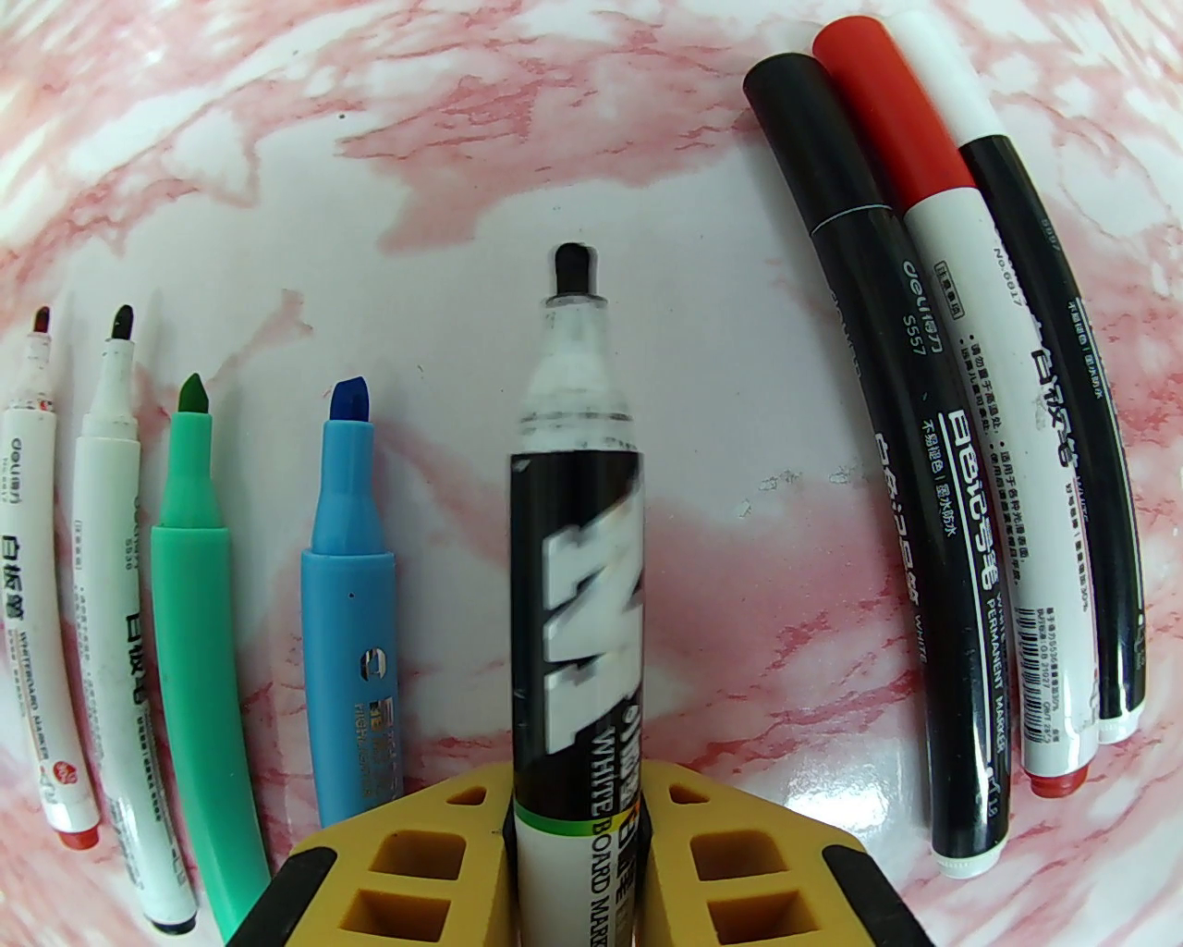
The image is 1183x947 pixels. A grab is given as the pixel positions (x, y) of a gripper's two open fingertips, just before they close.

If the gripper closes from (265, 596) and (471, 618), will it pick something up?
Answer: Yes

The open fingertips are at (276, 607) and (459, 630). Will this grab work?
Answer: Yes

